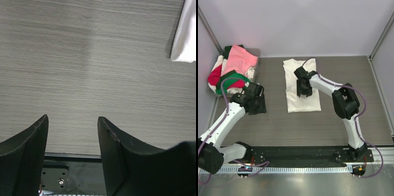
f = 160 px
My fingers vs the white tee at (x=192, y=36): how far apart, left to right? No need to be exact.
Estimate: 167 millimetres to the right.
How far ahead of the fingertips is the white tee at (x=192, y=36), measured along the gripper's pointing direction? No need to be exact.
129 millimetres ahead.
